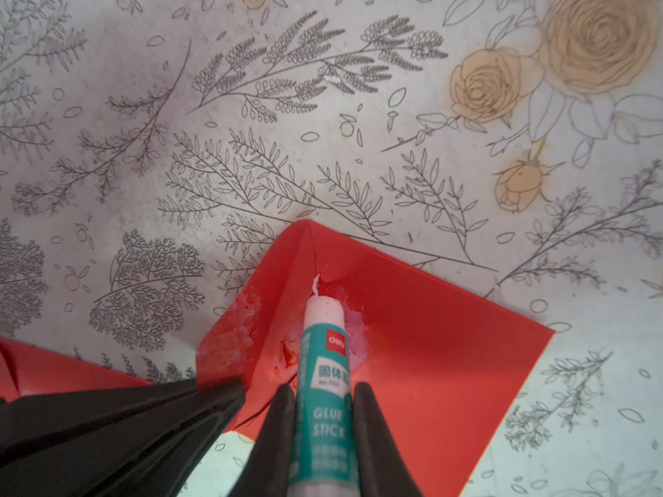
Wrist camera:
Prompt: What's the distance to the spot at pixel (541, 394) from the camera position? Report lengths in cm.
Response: 12.2 cm

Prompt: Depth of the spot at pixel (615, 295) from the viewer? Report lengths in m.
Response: 0.115 m

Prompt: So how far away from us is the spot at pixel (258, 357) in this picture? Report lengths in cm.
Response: 13.2 cm

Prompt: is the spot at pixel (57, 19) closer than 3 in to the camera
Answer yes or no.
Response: no

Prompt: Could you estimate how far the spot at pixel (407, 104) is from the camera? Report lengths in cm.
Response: 11.4 cm

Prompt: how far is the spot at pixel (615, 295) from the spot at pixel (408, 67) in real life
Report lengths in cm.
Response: 11.9 cm

